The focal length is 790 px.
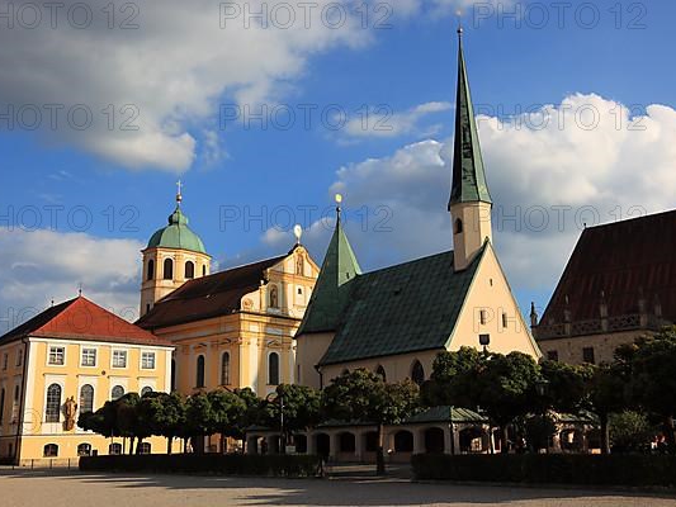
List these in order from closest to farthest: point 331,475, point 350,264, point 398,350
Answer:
1. point 331,475
2. point 398,350
3. point 350,264

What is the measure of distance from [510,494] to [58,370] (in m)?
50.1

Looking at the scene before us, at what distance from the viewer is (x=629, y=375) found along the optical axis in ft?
88.5

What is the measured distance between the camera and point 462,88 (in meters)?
56.6

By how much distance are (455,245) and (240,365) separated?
28695 millimetres

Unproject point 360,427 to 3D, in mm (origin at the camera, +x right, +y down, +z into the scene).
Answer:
(1432, 10923, 49272)

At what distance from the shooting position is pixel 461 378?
31.6 metres

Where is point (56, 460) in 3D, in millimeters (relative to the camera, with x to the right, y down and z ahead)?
(-22302, 16430, 62508)

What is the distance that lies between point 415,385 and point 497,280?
52.6 feet

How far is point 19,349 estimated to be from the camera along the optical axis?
218 feet

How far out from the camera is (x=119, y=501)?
25.4 meters

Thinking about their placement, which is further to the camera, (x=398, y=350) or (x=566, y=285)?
(x=566, y=285)

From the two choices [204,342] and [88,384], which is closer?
[88,384]

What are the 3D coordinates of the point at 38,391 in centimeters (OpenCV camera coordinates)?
(-2433, 1119, 6415)

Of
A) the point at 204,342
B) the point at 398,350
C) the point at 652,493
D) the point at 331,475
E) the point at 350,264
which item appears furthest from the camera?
the point at 204,342

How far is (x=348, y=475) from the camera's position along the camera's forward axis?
38434 millimetres

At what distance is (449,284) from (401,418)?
16.8 metres

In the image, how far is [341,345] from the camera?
57530 mm

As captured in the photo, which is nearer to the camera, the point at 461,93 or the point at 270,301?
the point at 461,93

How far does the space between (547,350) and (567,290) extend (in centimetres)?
560

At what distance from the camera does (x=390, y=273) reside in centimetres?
6025

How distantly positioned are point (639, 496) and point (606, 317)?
4140 cm

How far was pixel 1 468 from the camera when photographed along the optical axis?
58.7m
